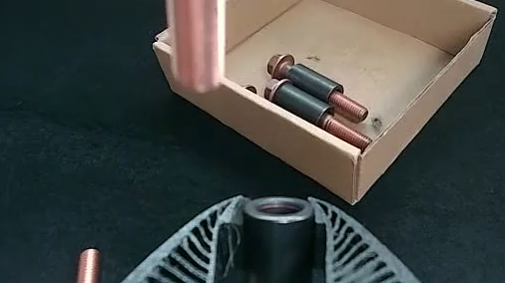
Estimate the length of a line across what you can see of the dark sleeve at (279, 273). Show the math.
Real span ≈ 1.7 cm
Endpoints: (248, 273), (312, 273)
Span in the image = 312 − 248 = 64 px
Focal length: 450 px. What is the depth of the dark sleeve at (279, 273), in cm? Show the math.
Depth = focal length × real span / span in the image = 450 × 1.7 / 64 = 12.0 cm
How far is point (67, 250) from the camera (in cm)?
24.7
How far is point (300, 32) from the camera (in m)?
0.36
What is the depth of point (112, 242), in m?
0.25
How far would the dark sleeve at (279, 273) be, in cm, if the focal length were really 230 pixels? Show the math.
Depth = focal length × real span / span in the image = 230 × 1.7 / 64 = 6.1 cm
